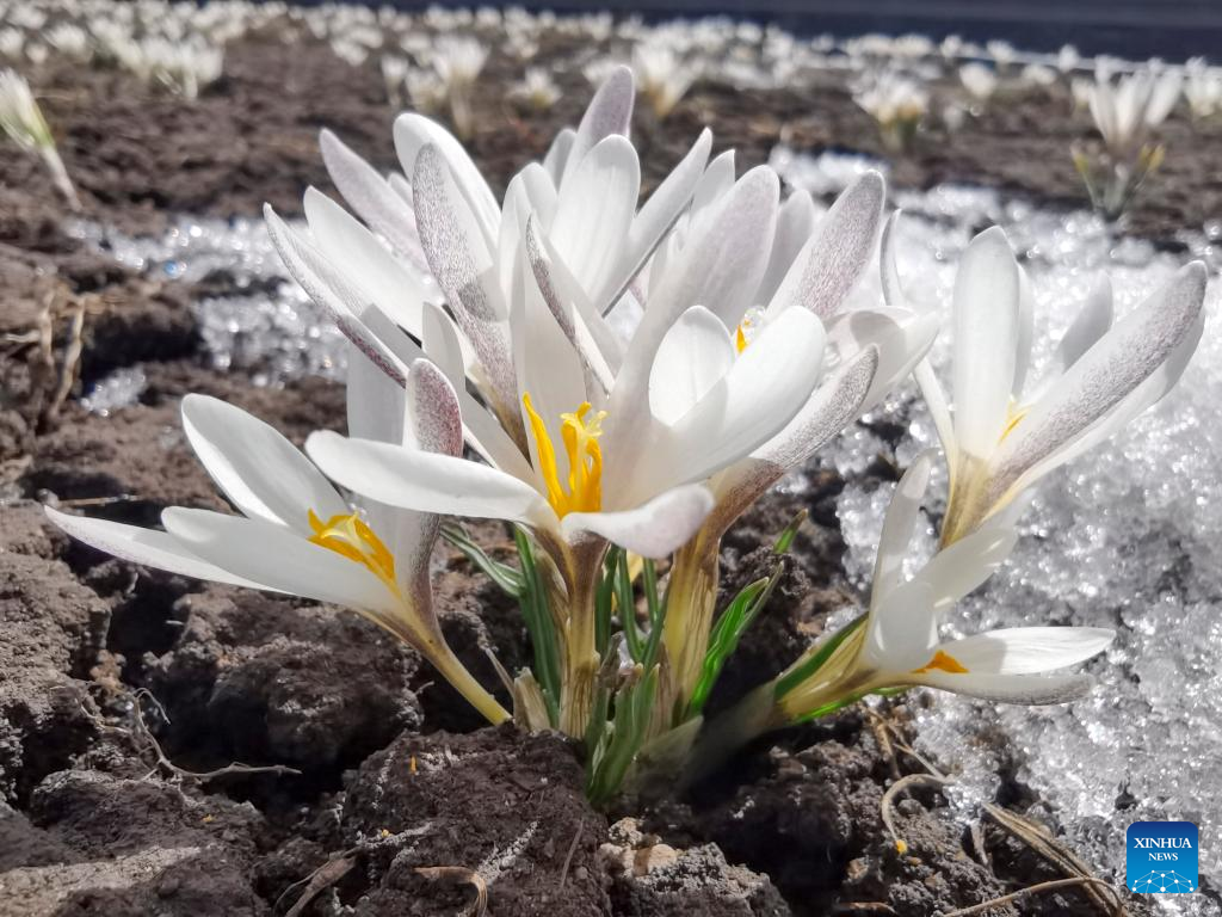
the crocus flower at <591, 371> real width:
5.6 centimeters
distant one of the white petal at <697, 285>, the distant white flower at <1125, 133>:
the distant white flower
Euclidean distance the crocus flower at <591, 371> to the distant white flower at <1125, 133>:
34.7 centimeters
